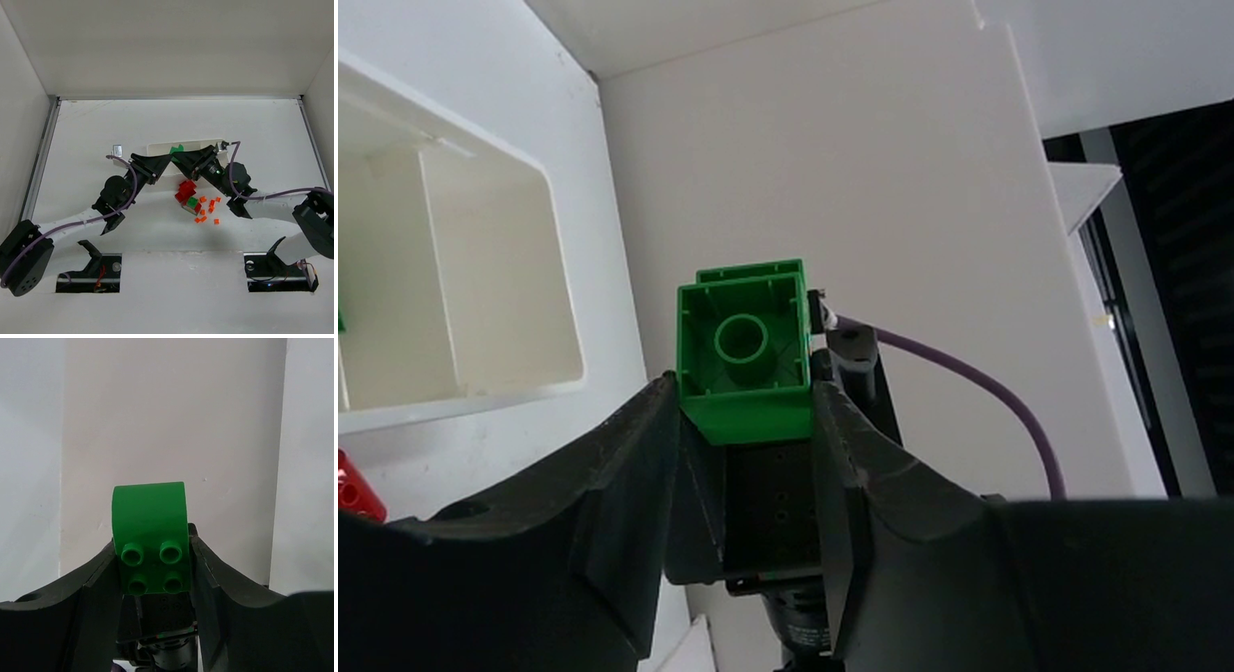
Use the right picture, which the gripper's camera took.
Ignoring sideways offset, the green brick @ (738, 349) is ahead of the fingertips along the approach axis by 1.9 cm.
